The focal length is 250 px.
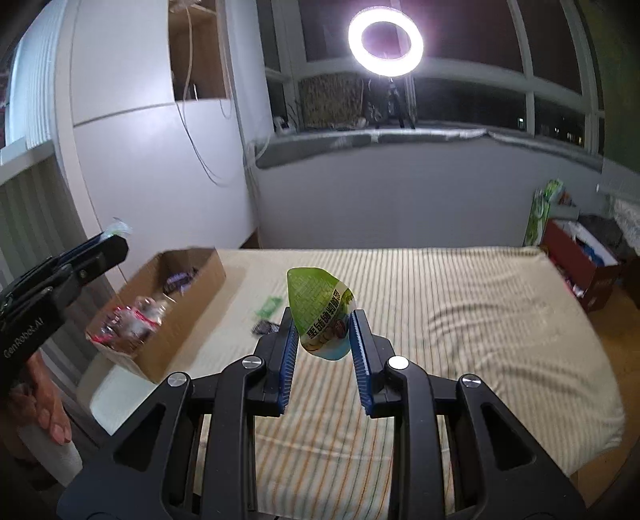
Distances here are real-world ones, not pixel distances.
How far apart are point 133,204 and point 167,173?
0.130 m

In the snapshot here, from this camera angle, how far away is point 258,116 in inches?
34.61

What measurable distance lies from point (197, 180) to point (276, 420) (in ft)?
2.031

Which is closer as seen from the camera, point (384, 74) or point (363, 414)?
point (363, 414)

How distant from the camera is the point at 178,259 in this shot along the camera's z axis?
440mm

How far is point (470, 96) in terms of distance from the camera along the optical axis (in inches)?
41.67

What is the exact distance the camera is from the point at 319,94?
1217mm

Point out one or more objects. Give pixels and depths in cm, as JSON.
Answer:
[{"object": "cardboard box", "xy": [168, 320], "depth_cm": 27.0}, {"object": "green packet", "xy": [269, 306], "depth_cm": 36.0}, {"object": "green jelly cup", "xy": [320, 312], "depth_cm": 11.1}]

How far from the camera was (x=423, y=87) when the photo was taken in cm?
111.1

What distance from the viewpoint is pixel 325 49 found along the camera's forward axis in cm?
110.2

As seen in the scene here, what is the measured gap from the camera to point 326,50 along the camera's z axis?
1106 millimetres

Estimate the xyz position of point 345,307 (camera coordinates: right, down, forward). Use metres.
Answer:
(0.012, 0.026, 0.118)

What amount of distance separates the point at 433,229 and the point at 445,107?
2.979 ft

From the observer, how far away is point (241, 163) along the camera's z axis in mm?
812

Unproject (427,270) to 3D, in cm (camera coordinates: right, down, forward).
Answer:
(17.4, 2.7, 38.0)

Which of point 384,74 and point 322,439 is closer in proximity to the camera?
point 322,439

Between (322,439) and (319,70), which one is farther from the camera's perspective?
(319,70)

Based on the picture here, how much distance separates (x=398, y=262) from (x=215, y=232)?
0.538m
